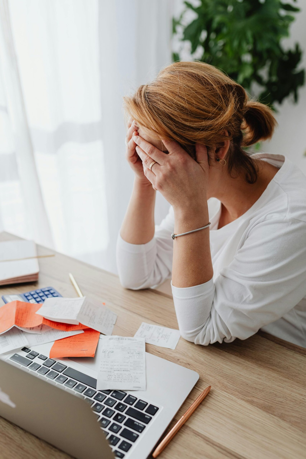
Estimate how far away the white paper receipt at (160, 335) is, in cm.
83.8
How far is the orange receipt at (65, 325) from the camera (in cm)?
83.0
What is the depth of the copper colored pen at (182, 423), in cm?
59.7
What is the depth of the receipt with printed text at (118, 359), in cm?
72.7
